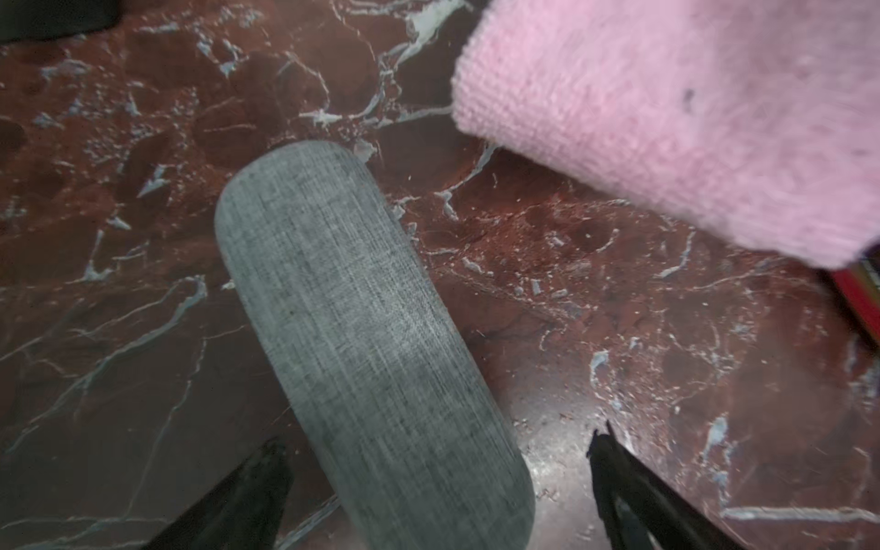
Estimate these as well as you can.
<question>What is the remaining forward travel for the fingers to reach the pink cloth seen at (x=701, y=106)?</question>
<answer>15 mm along the approach axis.</answer>
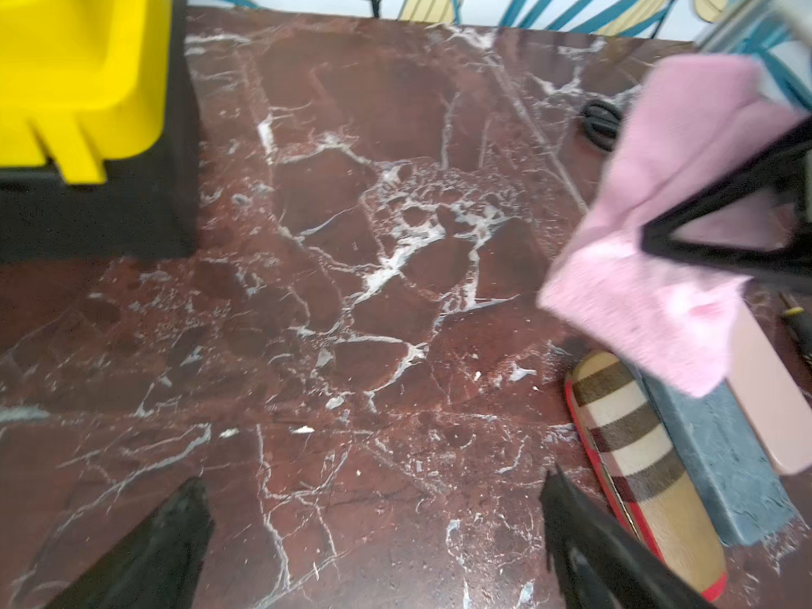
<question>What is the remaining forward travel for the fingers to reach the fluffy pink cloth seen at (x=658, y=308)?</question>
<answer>106 mm along the approach axis.</answer>
